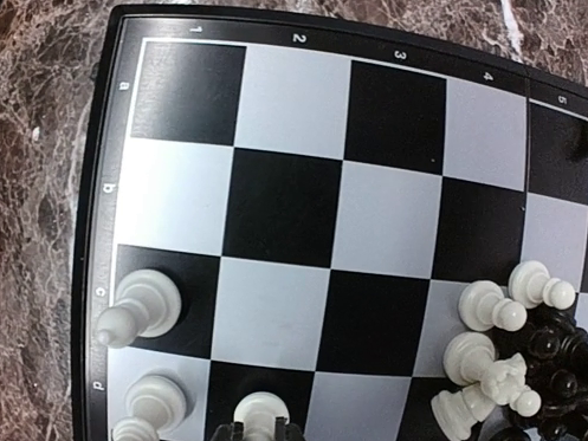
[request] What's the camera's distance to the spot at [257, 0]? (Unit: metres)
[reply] It's roughly 0.129 metres from the lens.
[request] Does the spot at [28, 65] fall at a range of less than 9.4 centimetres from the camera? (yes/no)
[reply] No.
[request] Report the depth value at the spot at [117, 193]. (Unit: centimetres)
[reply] Estimated at 11.1 centimetres.
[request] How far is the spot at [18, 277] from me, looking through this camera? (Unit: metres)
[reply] The camera is 0.125 metres from the spot at [18, 277].
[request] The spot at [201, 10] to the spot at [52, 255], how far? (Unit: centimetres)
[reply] Estimated: 9.8 centimetres.
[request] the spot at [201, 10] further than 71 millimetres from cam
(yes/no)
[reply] Yes.
